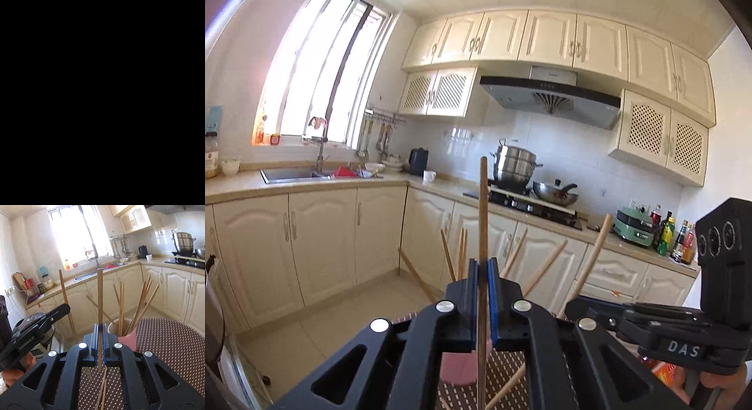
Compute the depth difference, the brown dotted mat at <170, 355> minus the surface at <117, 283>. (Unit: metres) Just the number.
-1.04
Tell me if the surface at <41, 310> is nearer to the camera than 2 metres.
yes
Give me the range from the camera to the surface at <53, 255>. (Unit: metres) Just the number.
1.29
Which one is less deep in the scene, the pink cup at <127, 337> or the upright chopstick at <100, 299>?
upright chopstick
